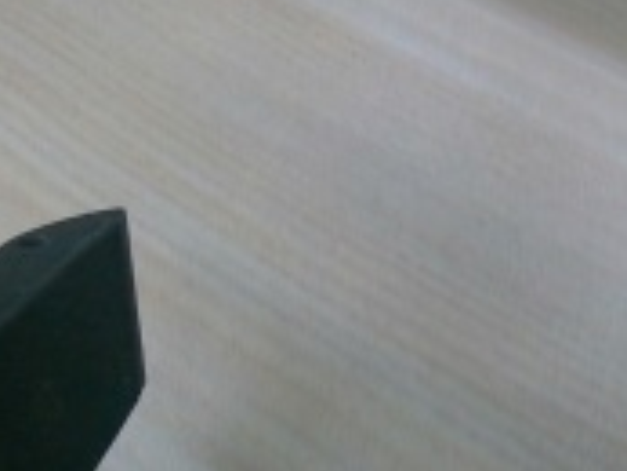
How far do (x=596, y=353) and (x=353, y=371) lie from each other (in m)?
0.055

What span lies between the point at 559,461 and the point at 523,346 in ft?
0.086

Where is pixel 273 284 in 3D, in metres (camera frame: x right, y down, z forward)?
(-0.008, 0.011, 0.188)

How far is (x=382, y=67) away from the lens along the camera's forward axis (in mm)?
214

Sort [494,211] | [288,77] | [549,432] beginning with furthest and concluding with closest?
[288,77]
[494,211]
[549,432]

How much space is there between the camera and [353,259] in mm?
190

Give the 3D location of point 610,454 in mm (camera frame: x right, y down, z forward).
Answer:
(63, 47, 162)

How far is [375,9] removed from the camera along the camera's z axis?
22.3 centimetres

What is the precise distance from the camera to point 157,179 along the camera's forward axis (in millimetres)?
207

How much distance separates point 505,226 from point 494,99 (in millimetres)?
38

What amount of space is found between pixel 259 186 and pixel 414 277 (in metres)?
0.046

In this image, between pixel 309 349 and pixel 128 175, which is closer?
pixel 309 349

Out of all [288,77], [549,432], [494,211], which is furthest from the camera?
[288,77]

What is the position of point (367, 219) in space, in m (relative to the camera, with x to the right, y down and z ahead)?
(0.014, -0.004, 0.194)

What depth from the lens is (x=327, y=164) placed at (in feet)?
0.665

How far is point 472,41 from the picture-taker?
0.701 feet

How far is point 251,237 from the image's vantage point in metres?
0.194

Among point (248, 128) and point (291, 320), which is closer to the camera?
point (291, 320)

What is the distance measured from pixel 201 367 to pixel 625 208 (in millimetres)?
107

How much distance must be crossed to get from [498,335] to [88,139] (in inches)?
4.62

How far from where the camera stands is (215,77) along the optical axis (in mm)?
219

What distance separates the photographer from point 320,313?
184 millimetres
